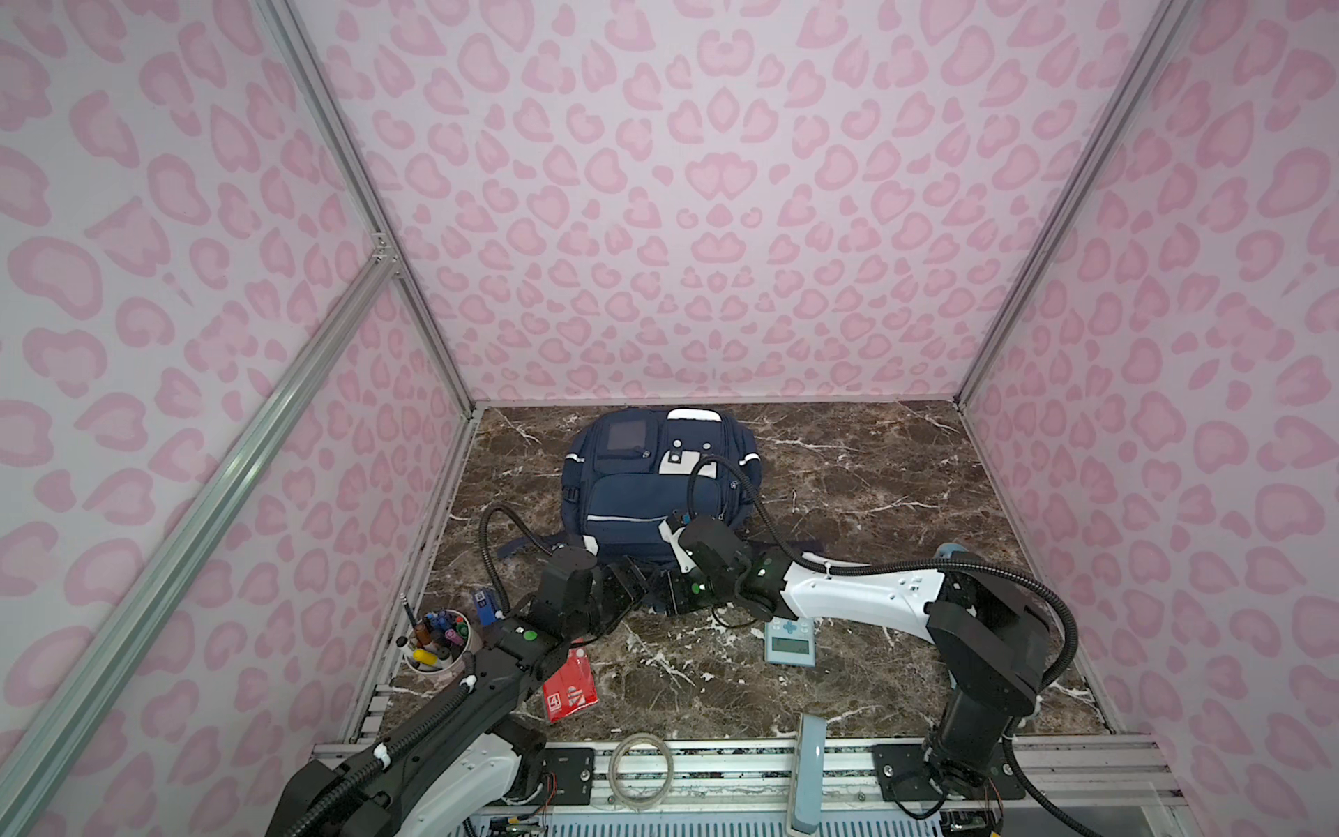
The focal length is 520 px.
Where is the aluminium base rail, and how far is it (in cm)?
(708, 773), 75.8 cm
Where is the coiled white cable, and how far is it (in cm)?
(648, 737), 76.7 cm
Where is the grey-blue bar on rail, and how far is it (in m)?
(813, 728), 0.756 m
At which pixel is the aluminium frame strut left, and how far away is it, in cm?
(247, 449), 63.9 cm
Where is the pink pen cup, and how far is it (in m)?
(432, 635), 0.744 m
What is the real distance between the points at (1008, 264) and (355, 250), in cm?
118.9
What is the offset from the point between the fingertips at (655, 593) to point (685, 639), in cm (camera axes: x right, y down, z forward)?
4.8, 8.9, 4.0
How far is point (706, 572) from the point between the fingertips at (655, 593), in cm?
18.4
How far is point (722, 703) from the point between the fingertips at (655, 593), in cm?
19.7
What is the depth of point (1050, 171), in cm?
87.7
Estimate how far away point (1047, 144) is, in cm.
84.5
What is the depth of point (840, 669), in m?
0.847
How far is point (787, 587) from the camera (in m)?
0.603
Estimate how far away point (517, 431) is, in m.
1.181
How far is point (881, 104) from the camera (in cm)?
81.3
